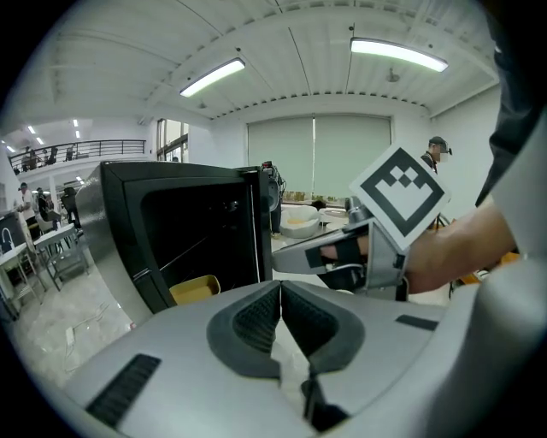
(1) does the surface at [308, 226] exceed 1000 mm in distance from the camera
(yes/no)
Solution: yes
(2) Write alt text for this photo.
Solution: Fisheye view from a gripper facing an open black box-shaped appliance in a bright, white-walled room.
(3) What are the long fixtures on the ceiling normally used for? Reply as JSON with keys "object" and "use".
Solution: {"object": "ceiling lights", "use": "lighting the room"}
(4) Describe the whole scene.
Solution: A gripper with dark fingers points toward an open black appliance with a yellow container in its opening. On the right, someone's arm is beside a device bearing a black-and-white square marker. Behind them is a large white room with ceiling lights, pale window blinds, tables and a few people.
